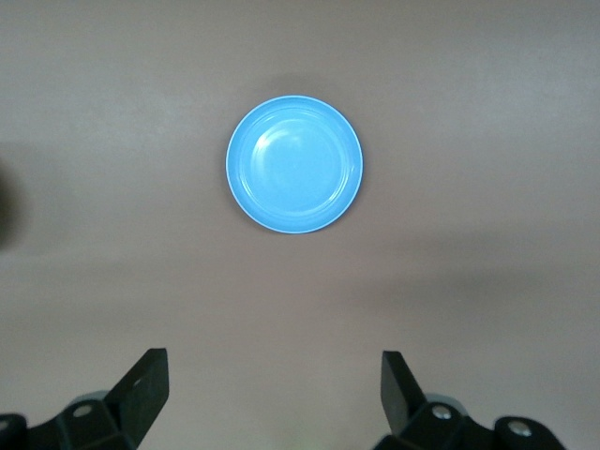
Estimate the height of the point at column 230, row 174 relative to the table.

Its height is 2.0cm.

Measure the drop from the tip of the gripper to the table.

The drop is 40.0cm.

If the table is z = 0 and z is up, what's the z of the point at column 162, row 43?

Its height is 0.0cm.

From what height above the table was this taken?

The camera is at 55.2cm.

